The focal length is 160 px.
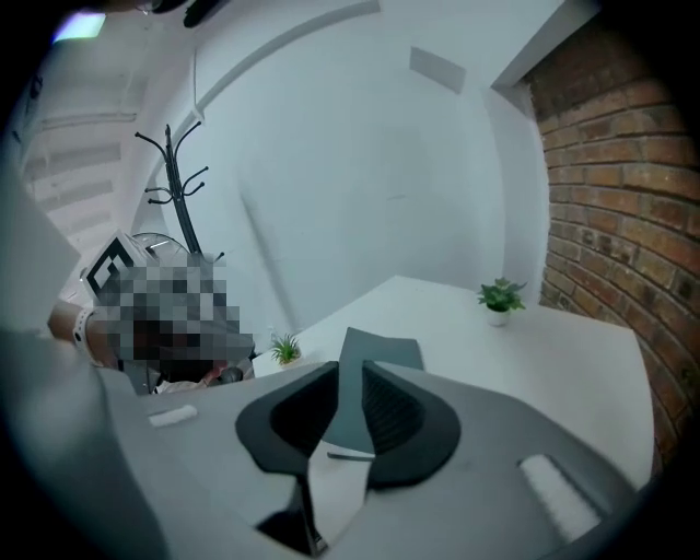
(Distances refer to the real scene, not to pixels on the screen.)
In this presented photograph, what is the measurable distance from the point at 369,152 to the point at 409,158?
0.560ft

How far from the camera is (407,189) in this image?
61.6cm

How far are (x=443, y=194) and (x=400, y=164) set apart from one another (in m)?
0.21

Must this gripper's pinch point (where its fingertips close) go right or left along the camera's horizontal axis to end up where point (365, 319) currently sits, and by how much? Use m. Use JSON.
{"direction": "right", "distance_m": 0.060}

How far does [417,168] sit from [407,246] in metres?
0.34

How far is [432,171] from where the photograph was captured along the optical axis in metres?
0.56

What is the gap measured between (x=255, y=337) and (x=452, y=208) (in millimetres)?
1720

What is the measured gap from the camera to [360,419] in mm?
206

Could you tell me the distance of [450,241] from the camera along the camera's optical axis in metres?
0.64

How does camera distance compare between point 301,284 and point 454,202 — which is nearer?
point 454,202

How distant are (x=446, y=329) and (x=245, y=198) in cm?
114.2

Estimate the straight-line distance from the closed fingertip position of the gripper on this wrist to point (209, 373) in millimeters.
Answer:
150

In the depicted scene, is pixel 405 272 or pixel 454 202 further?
pixel 405 272

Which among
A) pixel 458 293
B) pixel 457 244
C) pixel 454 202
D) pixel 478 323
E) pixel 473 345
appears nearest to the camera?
pixel 473 345

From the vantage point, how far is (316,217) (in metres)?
0.77

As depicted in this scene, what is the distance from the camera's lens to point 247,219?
88.9 cm

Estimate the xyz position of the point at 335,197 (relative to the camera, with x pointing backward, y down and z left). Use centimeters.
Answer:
(-71.2, -37.0, 5.6)

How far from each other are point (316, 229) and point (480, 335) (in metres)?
0.77

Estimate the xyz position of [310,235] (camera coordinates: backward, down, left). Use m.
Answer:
(-0.823, -0.217, 0.193)

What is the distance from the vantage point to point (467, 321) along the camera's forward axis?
33.3cm

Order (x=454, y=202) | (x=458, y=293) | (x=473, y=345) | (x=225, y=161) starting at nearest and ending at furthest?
(x=473, y=345) → (x=458, y=293) → (x=454, y=202) → (x=225, y=161)

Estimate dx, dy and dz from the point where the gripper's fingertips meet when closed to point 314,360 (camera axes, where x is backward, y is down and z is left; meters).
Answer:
(-0.256, 0.144, 0.071)

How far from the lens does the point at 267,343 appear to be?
1334 mm

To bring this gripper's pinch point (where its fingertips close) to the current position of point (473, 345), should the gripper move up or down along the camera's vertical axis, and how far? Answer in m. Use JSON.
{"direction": "down", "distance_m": 0.083}

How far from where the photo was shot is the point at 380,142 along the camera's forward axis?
0.57 m

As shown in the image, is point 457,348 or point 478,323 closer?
point 457,348

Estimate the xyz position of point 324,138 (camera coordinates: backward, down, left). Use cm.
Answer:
(-61.0, -63.2, 10.5)
